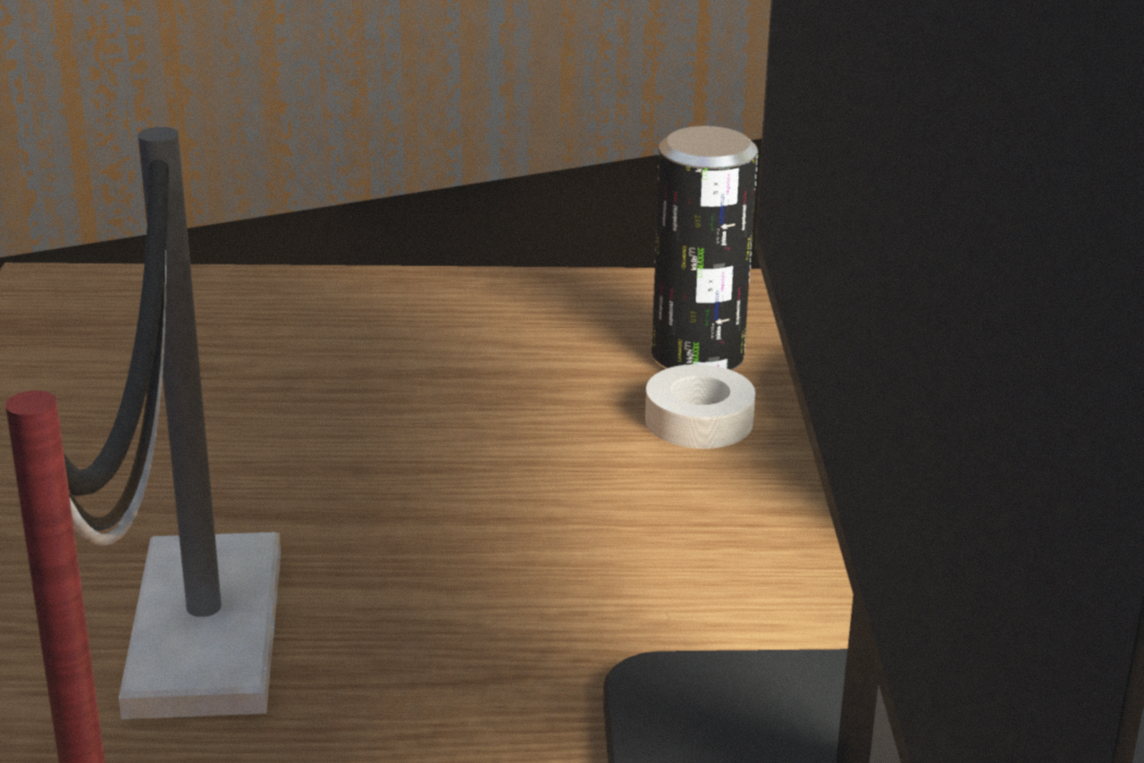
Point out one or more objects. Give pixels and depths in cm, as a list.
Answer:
- can (702, 247): 103.2 cm

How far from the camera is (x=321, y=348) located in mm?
1101

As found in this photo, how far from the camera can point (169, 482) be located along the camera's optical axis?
3.190 feet

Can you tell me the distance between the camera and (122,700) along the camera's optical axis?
0.799 meters

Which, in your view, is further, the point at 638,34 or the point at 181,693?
the point at 638,34

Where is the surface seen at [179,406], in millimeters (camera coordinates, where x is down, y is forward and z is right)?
(10, 794, -163)

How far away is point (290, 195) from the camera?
3364 mm

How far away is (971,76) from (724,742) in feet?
1.198

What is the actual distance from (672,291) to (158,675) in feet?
1.239

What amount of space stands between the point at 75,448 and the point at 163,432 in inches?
1.81

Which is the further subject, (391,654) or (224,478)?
(224,478)

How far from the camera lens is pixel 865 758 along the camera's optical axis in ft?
2.309

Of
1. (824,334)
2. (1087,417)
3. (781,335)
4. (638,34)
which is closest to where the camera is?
(1087,417)

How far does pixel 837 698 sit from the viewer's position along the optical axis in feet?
2.655

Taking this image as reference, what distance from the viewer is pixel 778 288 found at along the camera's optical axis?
2.780 feet

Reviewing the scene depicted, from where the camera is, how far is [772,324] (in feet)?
3.726

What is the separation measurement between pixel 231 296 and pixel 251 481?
216 mm

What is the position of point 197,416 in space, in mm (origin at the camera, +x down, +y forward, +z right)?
(15, 800, -157)
